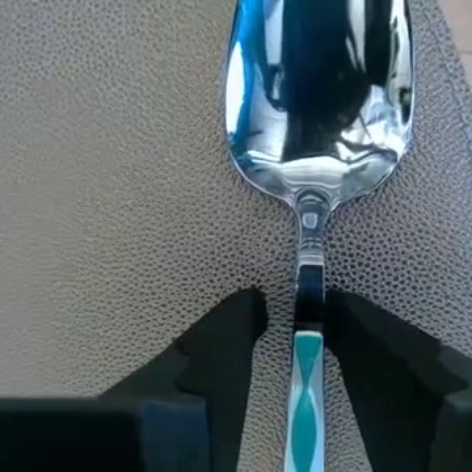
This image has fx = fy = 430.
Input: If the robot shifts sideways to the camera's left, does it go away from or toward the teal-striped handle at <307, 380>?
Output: away from
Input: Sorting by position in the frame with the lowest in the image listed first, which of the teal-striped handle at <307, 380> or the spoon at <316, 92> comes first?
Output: the teal-striped handle
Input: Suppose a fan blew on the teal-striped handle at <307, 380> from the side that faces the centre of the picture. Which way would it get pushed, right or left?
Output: right
